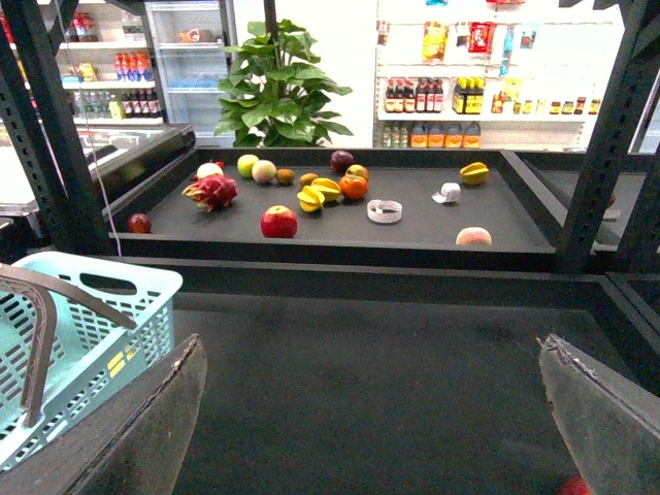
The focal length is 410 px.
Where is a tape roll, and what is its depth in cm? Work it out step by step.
Position in the image: (384, 211)
Edge pixels: (367, 211), (401, 211)
Span in pixels = 401 − 367 = 34 px
True span ≈ 9.6 cm
Distance = focal length × true span ÷ span in pixels = 410 × 9.6 ÷ 34 = 115.8 cm
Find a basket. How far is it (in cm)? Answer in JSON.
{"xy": [97, 355], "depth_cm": 44.5}
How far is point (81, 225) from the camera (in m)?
0.896
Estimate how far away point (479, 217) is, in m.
1.147
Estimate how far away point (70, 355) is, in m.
0.683
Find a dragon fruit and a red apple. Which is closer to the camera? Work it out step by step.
Dragon fruit: at (211, 191), depth ≈ 120.4 cm
Red apple: at (278, 219), depth ≈ 103.2 cm
Compare the depths: 103.2 < 120.4
Closer to the camera: red apple
